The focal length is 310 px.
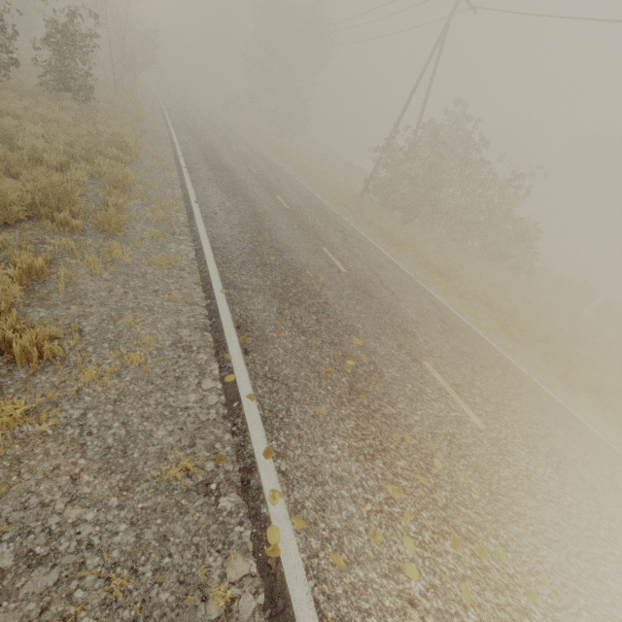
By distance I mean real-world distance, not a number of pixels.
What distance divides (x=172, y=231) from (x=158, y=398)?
16.2 feet

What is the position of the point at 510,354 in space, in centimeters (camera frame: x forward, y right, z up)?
(877, 563, -122)

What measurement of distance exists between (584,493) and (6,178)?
11.7 metres

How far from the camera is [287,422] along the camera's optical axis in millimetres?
3766

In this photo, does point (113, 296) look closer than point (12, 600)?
No

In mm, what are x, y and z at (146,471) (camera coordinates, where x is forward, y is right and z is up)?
(2928, -1551, -1514)

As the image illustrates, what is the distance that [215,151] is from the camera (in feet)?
55.0

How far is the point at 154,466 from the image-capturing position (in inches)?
118

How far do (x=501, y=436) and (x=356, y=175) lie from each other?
2934cm

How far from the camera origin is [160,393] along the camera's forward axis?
3676 mm

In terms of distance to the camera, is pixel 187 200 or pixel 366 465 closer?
pixel 366 465

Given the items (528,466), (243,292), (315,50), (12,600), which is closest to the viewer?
(12,600)

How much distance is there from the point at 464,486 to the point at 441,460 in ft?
1.18

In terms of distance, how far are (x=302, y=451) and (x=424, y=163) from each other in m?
19.6

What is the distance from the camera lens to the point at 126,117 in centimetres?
1382

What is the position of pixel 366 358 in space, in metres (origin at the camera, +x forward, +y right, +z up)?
(5.41, 0.97, -0.82)

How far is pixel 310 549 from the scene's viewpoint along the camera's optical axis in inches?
108

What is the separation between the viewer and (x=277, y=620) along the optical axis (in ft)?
7.70

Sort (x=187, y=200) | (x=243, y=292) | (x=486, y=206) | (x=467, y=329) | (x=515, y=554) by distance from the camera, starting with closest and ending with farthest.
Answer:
(x=515, y=554) → (x=243, y=292) → (x=467, y=329) → (x=187, y=200) → (x=486, y=206)

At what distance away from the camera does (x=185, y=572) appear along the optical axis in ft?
8.00

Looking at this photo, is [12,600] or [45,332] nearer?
[12,600]
